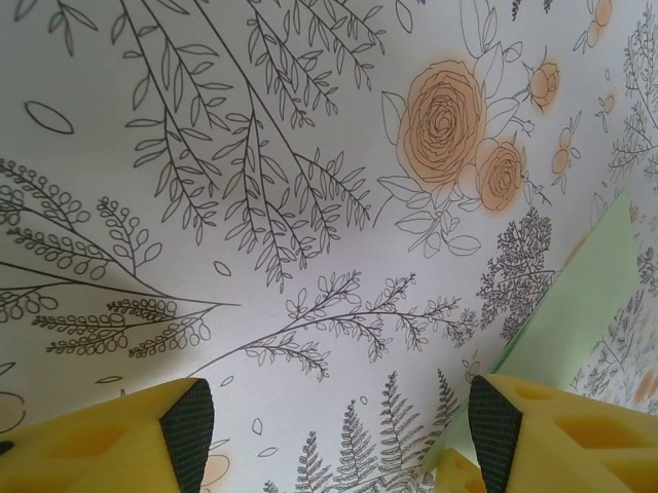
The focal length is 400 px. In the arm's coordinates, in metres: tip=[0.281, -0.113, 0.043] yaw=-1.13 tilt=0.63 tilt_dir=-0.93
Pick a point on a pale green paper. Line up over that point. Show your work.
Pale green paper: at (592, 297)
Spot straight below the gripper: (278, 337)
Error right in the image: about 0.213 m
Error up in the image: about -0.051 m, ignoring height (the point only appears above the landing spot because of the viewpoint)
Image right, in the arm's axes = (cos(yaw), sin(yaw)) = (cos(-1.13), sin(-1.13)) = (0.427, -0.904)
Image up, in the arm's axes = (-sin(yaw), cos(yaw)) = (0.904, 0.427)
Move = error right * image right + error up * image up = 0.213 * (0.427, -0.904) + (-0.051) * (0.904, 0.427) = (0.045, -0.214) m
New position = tip + move = (0.281, -0.113) + (0.045, -0.214) = (0.326, -0.327) m
Distance to move = sqrt(0.045^2 + (-0.214)^2) = 0.219 m
Already lined up (within 0.02 m)? 0.219 >= 0.02, so no
